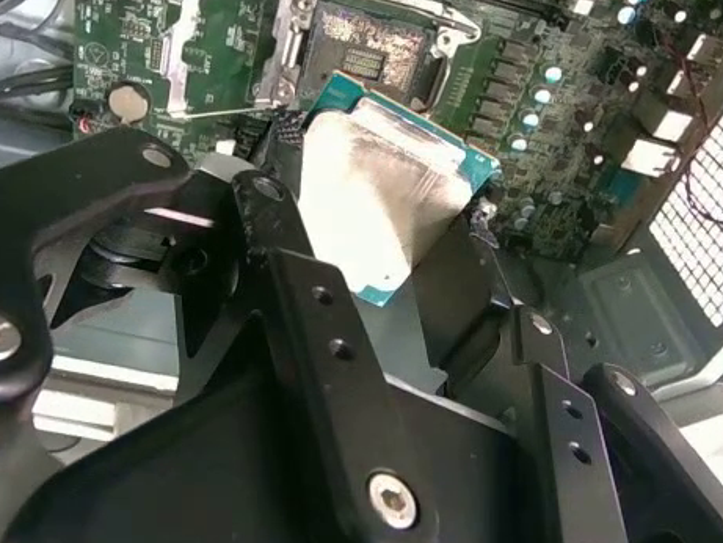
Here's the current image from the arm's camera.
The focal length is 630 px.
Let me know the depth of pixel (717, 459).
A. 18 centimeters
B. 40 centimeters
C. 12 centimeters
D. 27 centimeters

D.

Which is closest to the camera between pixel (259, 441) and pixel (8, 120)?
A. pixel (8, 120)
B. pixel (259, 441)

B.

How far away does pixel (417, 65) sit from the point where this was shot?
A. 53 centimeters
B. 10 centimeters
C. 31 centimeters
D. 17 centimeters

C.

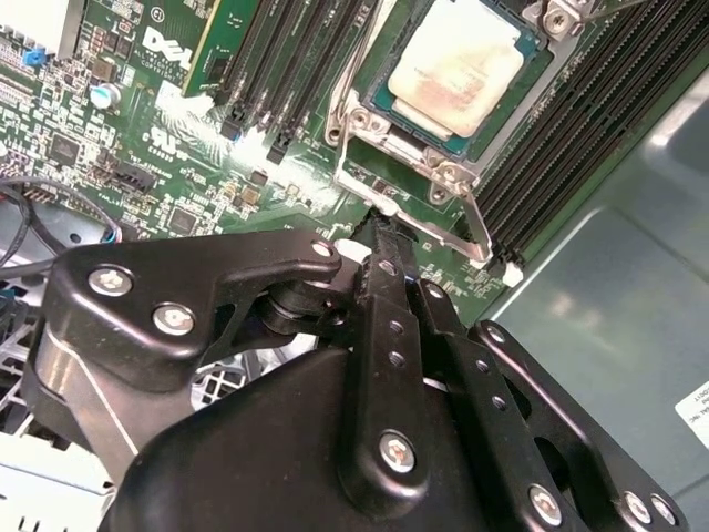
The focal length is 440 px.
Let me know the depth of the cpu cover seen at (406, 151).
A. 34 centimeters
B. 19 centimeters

B.

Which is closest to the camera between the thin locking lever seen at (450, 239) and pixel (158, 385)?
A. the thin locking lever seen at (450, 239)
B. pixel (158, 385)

B.

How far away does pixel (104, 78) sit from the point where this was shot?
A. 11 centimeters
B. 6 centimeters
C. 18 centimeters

C.

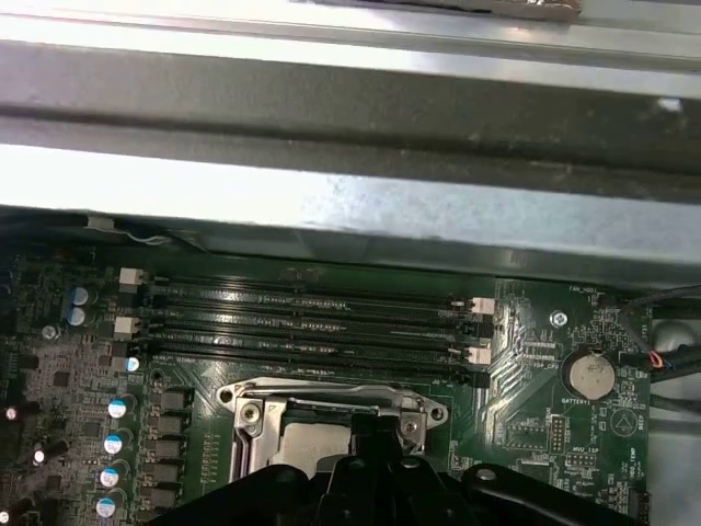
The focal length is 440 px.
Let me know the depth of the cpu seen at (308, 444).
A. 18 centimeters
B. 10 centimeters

A.

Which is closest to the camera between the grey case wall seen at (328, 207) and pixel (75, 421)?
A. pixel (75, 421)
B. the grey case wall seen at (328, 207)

B.

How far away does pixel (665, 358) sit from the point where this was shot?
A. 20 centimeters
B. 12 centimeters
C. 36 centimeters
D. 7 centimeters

A.

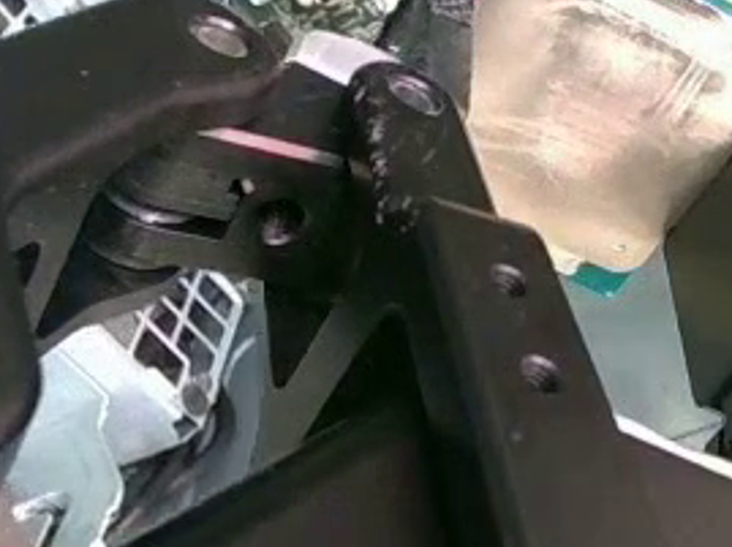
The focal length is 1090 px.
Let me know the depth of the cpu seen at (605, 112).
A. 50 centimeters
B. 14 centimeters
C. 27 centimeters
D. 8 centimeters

B.

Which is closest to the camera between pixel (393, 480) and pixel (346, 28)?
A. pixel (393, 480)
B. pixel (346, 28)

A.

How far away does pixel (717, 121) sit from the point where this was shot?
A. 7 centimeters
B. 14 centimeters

B.

